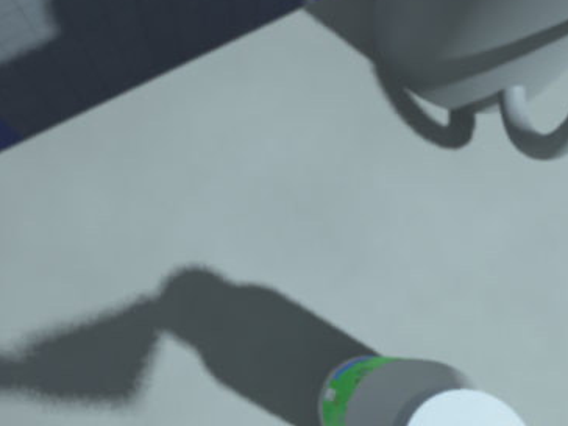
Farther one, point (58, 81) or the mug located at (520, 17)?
point (58, 81)
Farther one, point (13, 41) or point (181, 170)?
point (13, 41)
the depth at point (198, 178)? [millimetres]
278
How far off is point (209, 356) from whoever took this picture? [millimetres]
262
